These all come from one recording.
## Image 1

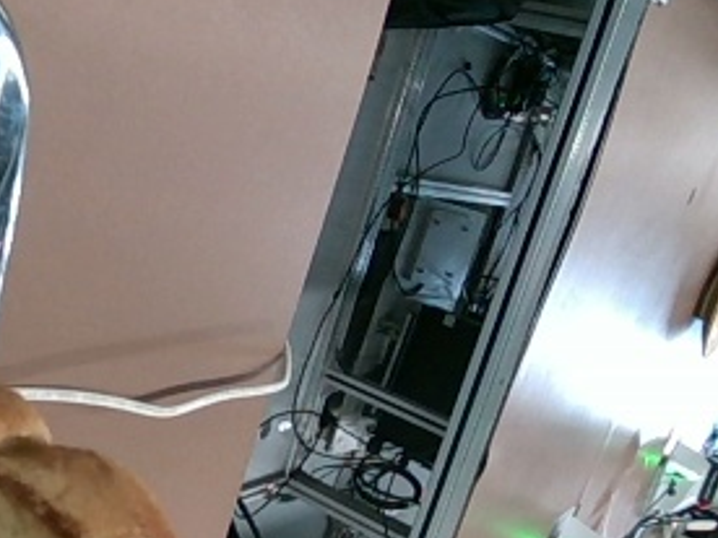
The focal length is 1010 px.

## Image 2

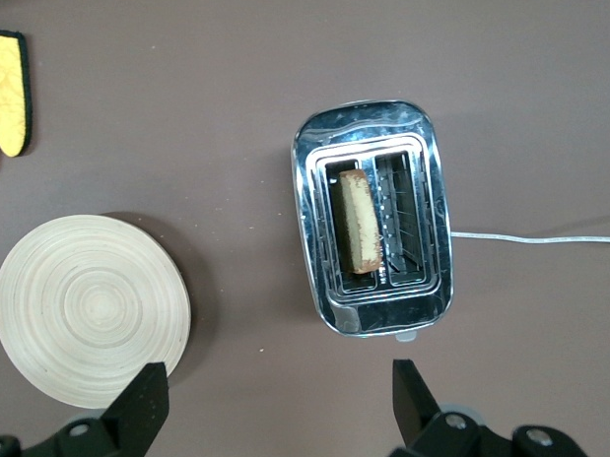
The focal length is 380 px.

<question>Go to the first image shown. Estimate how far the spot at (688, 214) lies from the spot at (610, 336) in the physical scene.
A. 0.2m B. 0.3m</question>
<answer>B</answer>
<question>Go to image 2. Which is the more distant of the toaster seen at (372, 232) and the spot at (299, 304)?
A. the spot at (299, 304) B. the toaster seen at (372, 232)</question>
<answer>A</answer>
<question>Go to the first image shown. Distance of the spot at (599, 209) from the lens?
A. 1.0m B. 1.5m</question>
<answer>B</answer>
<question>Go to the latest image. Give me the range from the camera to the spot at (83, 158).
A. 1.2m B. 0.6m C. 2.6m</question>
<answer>B</answer>
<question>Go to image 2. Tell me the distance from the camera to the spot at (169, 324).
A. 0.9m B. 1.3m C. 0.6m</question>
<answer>C</answer>
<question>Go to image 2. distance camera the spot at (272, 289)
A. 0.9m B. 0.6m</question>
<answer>B</answer>
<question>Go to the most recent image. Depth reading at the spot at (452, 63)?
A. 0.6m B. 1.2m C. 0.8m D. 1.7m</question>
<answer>A</answer>
